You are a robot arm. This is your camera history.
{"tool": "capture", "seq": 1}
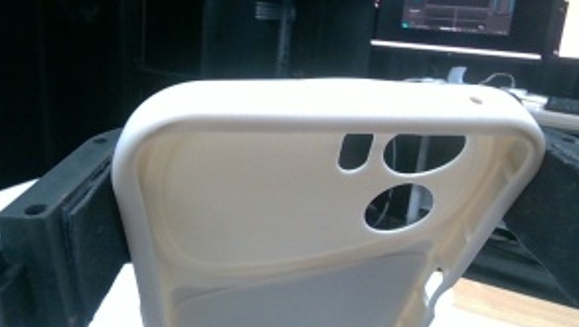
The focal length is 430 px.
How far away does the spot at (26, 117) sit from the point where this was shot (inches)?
roughly 54.8 inches
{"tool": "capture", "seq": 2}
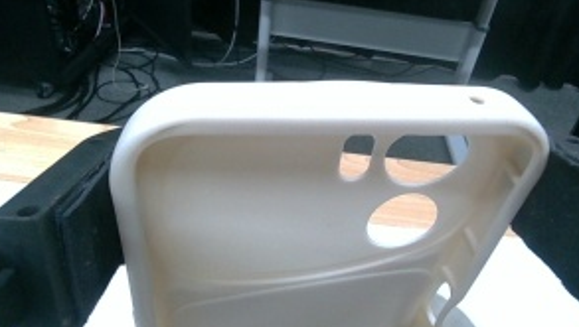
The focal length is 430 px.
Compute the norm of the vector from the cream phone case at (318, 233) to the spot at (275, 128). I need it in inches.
roughly 1.2 inches
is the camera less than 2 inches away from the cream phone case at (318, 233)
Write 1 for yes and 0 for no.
0
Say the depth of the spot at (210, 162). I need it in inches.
roughly 3.0 inches
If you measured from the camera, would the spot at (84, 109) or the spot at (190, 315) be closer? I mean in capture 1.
the spot at (190, 315)
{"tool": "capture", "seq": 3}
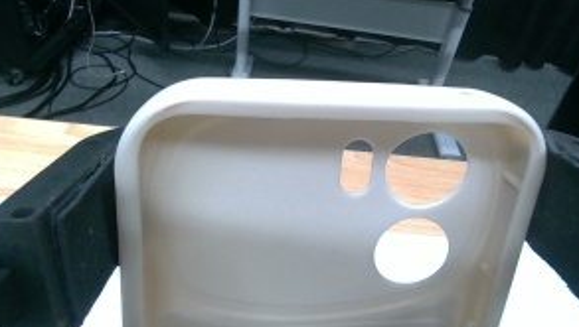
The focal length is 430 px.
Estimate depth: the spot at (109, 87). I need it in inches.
roughly 62.3 inches
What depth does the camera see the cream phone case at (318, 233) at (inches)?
roughly 3.3 inches
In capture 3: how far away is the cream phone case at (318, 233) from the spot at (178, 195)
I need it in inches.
roughly 1.1 inches
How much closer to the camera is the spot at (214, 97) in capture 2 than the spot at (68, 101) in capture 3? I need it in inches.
56.1 inches
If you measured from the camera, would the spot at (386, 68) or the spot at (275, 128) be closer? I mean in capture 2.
the spot at (275, 128)
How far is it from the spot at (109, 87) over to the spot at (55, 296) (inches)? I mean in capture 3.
roughly 65.7 inches
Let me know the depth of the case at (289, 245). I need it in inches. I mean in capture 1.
roughly 3.5 inches
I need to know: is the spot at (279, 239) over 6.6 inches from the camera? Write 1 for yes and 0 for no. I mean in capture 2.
0
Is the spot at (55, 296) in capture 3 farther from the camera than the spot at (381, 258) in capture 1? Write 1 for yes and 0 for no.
0
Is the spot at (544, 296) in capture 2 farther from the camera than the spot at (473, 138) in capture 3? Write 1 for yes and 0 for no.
1
